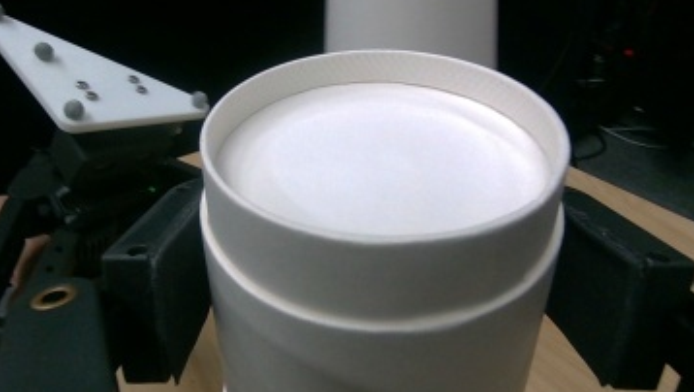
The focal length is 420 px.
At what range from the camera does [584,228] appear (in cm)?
7.9

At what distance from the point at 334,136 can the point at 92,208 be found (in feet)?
0.50

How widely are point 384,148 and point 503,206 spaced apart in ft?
0.07

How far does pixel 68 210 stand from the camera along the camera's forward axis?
17.7 centimetres

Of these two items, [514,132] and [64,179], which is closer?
[514,132]

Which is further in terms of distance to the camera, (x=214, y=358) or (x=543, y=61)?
(x=543, y=61)

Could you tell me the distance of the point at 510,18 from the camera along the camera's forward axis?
4.748ft

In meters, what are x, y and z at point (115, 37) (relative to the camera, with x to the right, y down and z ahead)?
(-0.590, -0.403, 1.033)

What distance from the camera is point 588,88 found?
1.72 m

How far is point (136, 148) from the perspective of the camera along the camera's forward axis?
0.18 metres

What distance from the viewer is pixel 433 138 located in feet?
0.26

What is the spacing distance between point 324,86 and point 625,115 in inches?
92.17

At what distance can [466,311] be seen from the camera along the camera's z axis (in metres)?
0.06

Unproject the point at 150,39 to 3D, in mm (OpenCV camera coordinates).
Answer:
(-522, -414, 1080)

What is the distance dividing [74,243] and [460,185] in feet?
0.57

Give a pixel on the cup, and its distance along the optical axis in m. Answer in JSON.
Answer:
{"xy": [384, 243], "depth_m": 0.051}

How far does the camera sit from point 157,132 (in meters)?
0.18

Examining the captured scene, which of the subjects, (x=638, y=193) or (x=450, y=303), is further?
(x=638, y=193)
